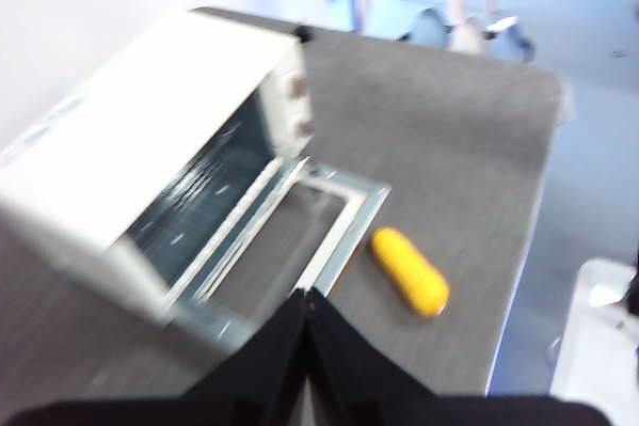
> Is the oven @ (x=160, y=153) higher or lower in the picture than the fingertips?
Higher.
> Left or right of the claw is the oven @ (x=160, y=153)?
Left.
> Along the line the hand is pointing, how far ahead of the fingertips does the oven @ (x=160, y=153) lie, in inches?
15.7 in.
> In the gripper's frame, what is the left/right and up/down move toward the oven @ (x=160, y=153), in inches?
6.1 in to the left / 2.2 in down.
